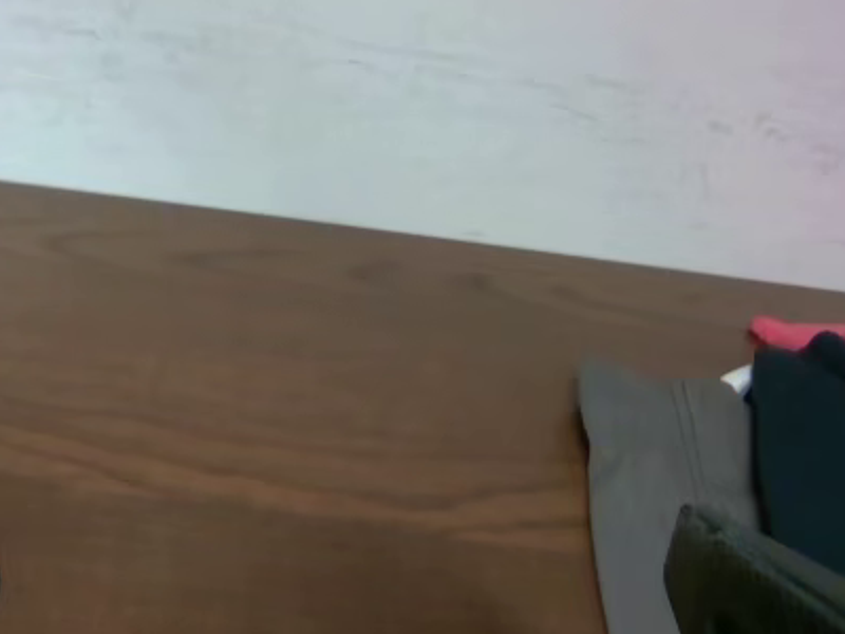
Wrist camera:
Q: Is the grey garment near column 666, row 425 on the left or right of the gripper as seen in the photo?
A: Right, no doubt.
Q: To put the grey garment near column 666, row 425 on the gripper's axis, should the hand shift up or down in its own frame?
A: It's down.
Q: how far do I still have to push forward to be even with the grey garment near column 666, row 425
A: Looks like 0.243 meters.
